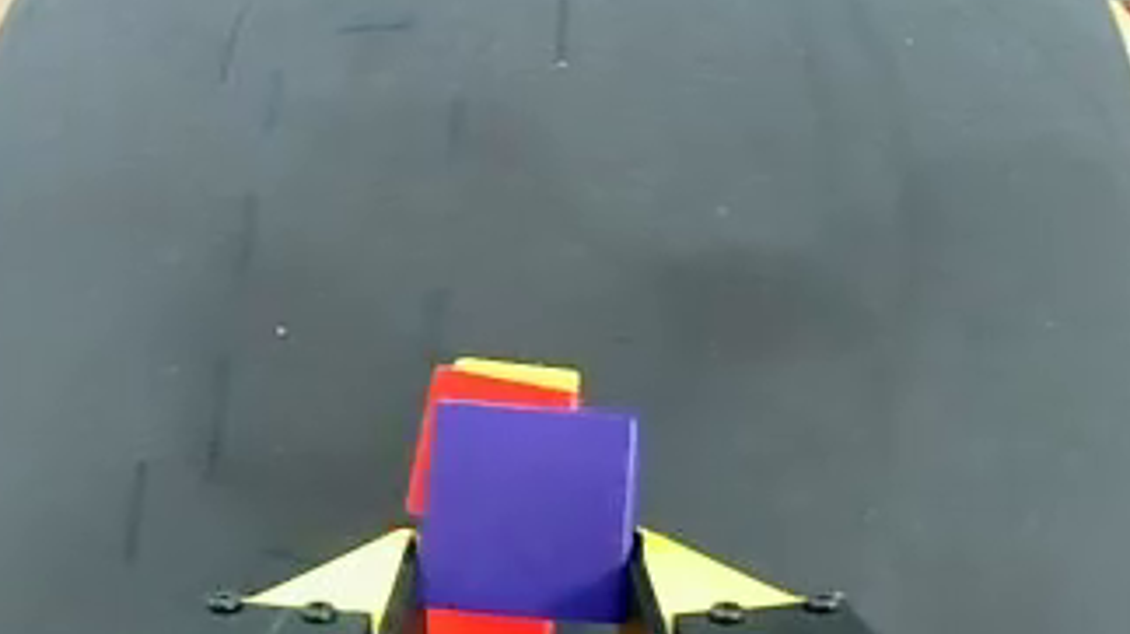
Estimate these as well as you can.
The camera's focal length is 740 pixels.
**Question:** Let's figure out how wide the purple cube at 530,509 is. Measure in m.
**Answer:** About 0.030 m across.

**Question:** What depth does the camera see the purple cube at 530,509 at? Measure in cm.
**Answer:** Looks like 10.0 cm.

